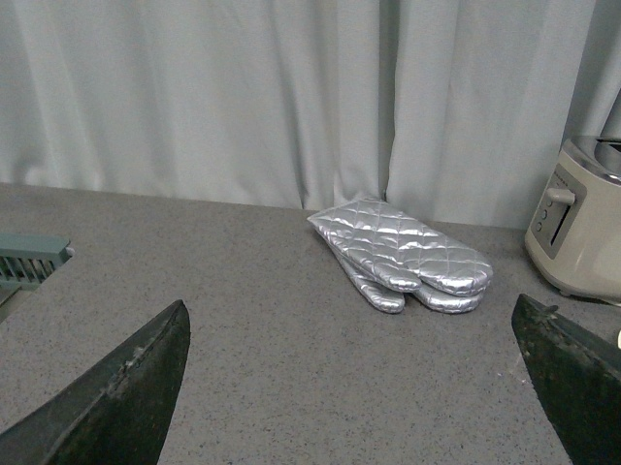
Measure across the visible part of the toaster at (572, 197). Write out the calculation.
Actual size ≈ 21.7 cm
Edges: (572, 138), (572, 294)
Apparent size = 294 - 138 = 156 px
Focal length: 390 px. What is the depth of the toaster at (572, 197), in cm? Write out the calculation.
Distance from the camera = focal length · actual size / apparent size = 390 · 21.7 / 156 = 54.2 cm
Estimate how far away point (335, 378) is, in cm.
41.8
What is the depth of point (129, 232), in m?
0.646
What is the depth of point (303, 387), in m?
0.406
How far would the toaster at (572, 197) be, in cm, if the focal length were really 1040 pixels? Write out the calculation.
Distance from the camera = focal length · actual size / apparent size = 1040 · 21.7 / 156 = 144.7 cm
